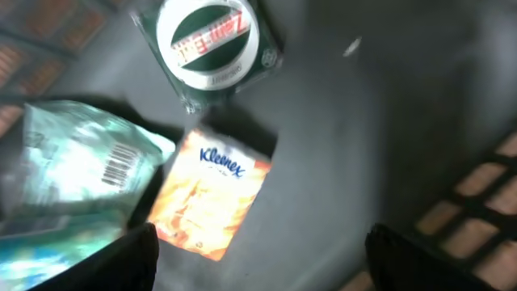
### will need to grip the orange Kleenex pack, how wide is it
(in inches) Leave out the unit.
2

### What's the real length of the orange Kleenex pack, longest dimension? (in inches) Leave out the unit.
3

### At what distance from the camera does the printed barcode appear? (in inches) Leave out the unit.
6

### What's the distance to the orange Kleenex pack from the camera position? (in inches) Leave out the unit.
6

